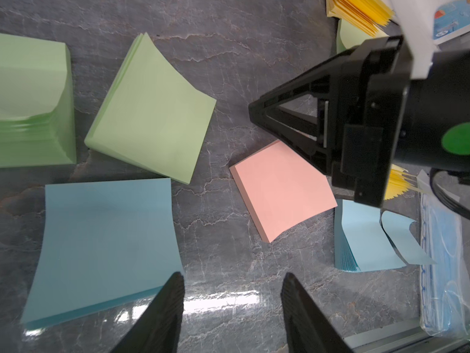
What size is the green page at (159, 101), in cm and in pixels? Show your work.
Physical span ≈ 7.6 cm
Edges: (135, 164), (173, 67)
Apparent span = sqrt((173 - 135)^2 + (164 - 67)^2) = 104 px
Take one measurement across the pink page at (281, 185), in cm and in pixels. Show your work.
Physical span ≈ 8.0 cm
Edges: (262, 149), (301, 221)
Apparent span = sqrt((301 - 262)^2 + (221 - 149)^2) = 82 px
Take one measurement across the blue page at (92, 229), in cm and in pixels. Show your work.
Physical span ≈ 7.2 cm
Edges: (86, 183), (103, 309)
Apparent span = sqrt((103 - 86)^2 + (309 - 183)^2) = 127 px
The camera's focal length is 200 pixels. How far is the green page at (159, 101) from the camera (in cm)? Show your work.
Distance = focal length * physical span / apparent span = 200 * 7.6 / 104 = 14.6 cm
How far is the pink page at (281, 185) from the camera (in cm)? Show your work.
Distance = focal length * physical span / apparent span = 200 * 8.0 / 82 = 19.5 cm
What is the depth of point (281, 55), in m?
0.241
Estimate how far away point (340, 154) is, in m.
0.120
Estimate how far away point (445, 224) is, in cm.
36.0
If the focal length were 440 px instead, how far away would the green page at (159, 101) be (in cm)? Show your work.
Distance = focal length * physical span / apparent span = 440 * 7.6 / 104 = 32.2 cm
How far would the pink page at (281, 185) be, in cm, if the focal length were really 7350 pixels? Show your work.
Distance = focal length * physical span / apparent span = 7350 * 8.0 / 82 = 717.1 cm
